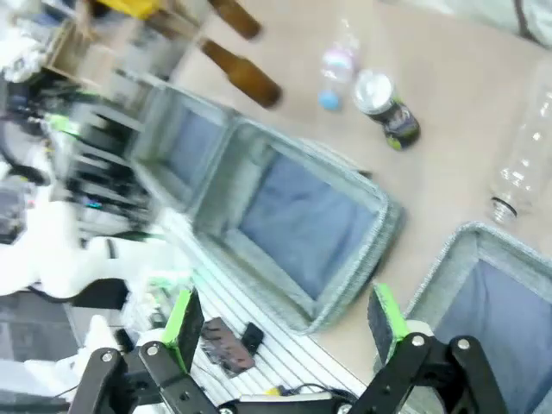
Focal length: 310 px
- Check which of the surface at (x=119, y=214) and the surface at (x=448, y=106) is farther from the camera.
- The surface at (x=119, y=214), I'd say.
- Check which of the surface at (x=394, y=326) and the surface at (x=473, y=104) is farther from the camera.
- The surface at (x=473, y=104), I'd say.
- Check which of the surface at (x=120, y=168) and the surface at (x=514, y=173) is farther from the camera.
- The surface at (x=120, y=168), I'd say.
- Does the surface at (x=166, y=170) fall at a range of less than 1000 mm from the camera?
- yes
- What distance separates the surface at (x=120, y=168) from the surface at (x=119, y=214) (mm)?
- Somewhere around 362 mm.
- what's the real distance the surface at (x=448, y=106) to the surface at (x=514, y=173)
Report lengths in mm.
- Approximately 162 mm.
